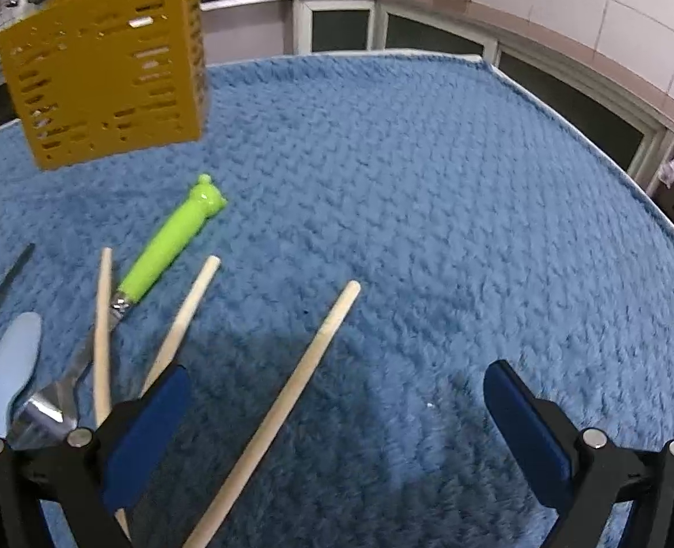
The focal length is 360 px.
[request] Does the surface at <587, 426> fall at a range of less than 27 cm from the camera?
[reply] Yes
[request] At what distance from the camera does the green-handled fork @ <162, 249> appear?
[reply] Around 15.2 cm.
[request] Which one is more distant from the lens: the surface at <123, 434> or the surface at <408, 211>?
[reply] The surface at <408, 211> is further.
[request] Which of the surface at <98, 248> and the surface at <552, 183> is at the greater distance from the camera?
[reply] My answer is the surface at <552, 183>.
